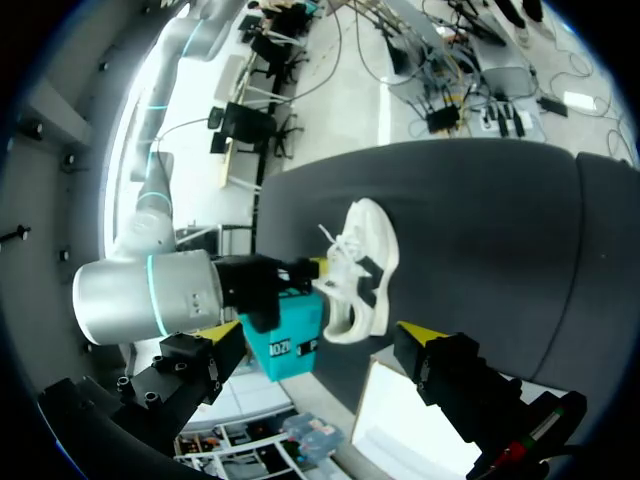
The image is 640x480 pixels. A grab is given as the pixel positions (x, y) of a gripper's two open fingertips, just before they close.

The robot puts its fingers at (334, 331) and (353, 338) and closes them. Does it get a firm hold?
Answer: No

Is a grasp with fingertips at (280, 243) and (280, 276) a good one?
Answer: Yes

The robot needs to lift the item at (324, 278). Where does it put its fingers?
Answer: [[280, 244], [283, 303]]

